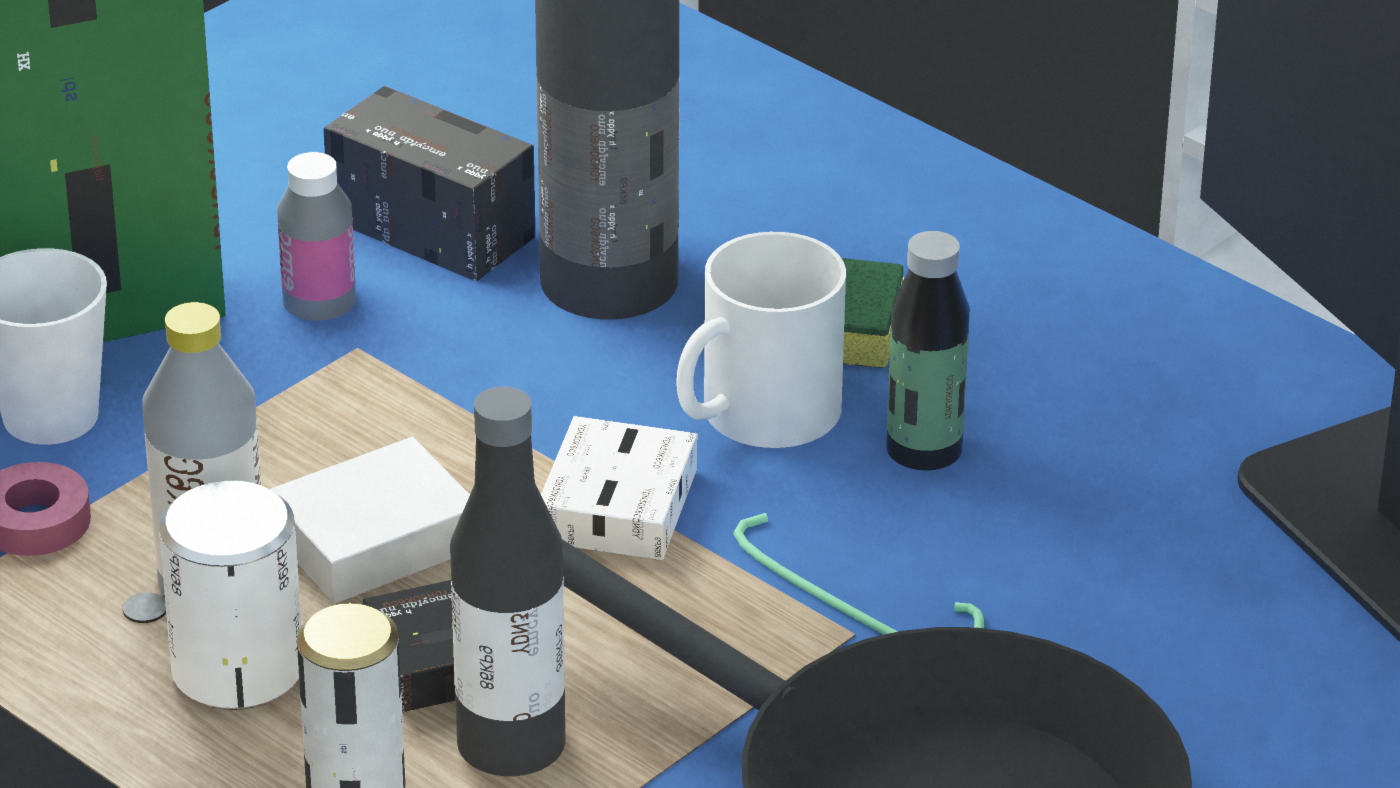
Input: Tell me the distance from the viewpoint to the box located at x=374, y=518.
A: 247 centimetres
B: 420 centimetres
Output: A: 247 centimetres
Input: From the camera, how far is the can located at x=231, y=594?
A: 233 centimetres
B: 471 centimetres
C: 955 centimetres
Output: A: 233 centimetres
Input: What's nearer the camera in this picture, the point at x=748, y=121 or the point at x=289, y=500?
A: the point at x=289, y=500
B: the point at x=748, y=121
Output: A: the point at x=289, y=500
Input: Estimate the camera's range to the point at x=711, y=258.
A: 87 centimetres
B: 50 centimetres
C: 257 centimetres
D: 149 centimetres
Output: C: 257 centimetres
